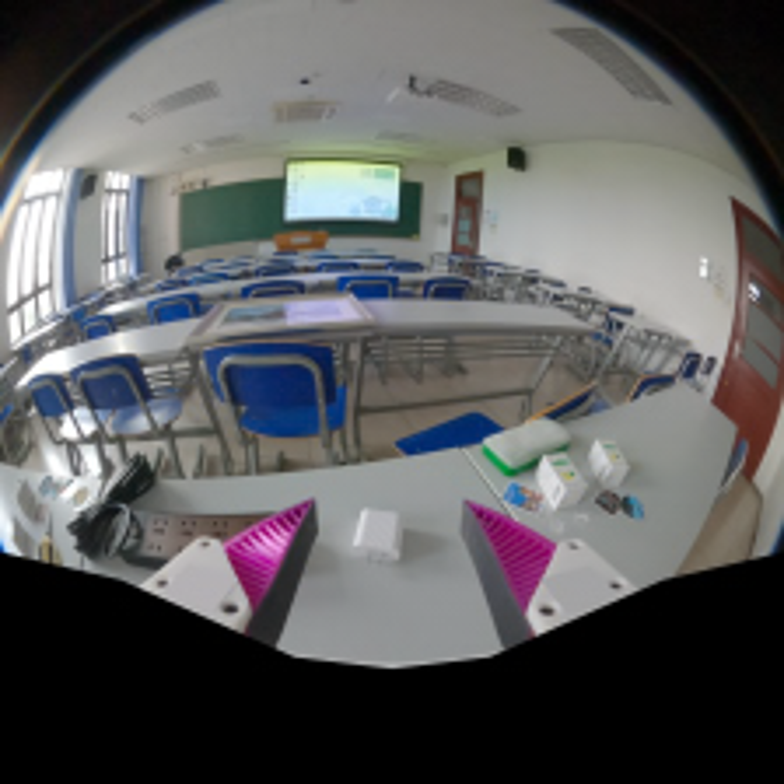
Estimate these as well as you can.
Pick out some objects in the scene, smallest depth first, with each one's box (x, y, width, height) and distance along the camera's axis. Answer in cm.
- power strip: [119, 511, 157, 59]; 23.8 cm
- small white box: [354, 508, 48, 52]; 30.0 cm
- small white box: [536, 452, 52, 56]; 34.5 cm
- small white box: [588, 441, 42, 45]; 38.5 cm
- blue chair: [203, 343, 143, 129]; 80.6 cm
- blue chair: [147, 290, 63, 36]; 147.3 cm
- blue chair: [242, 280, 62, 18]; 151.2 cm
- blue chair: [336, 273, 63, 25]; 175.6 cm
- blue chair: [424, 276, 48, 25]; 193.9 cm
- black wall speaker: [508, 147, 17, 25]; 363.3 cm
- green chalkboard: [178, 178, 246, 74]; 503.5 cm
- projector screen: [284, 161, 115, 63]; 539.6 cm

